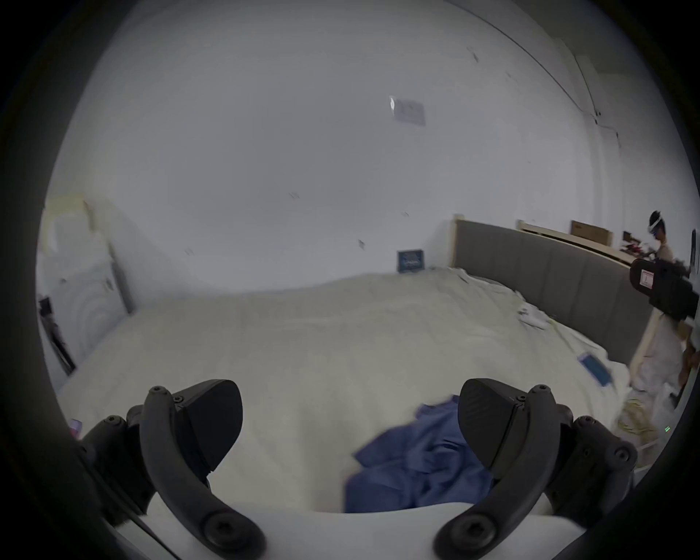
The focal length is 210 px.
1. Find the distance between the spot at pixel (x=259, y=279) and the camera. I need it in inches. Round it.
Looks like 42 in.
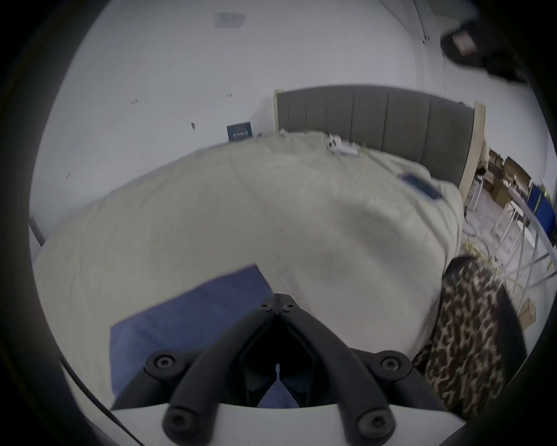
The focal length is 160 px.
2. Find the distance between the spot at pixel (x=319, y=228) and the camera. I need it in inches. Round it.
Looks like 11 in.
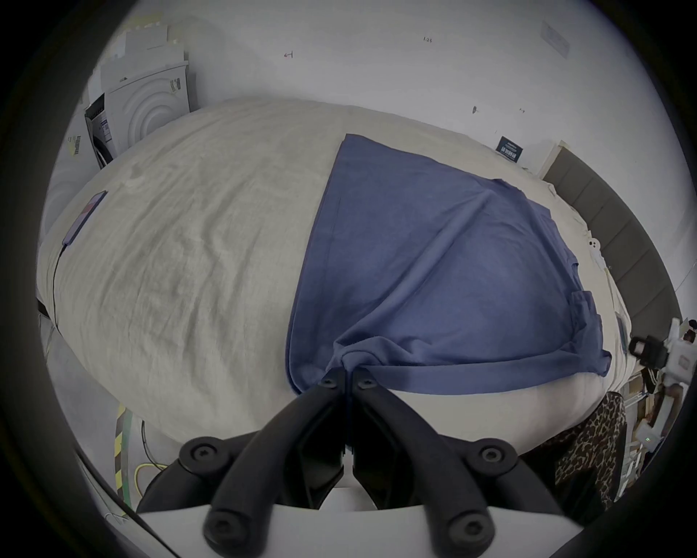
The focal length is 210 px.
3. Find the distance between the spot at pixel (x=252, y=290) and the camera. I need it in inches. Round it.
Looks like 7 in.
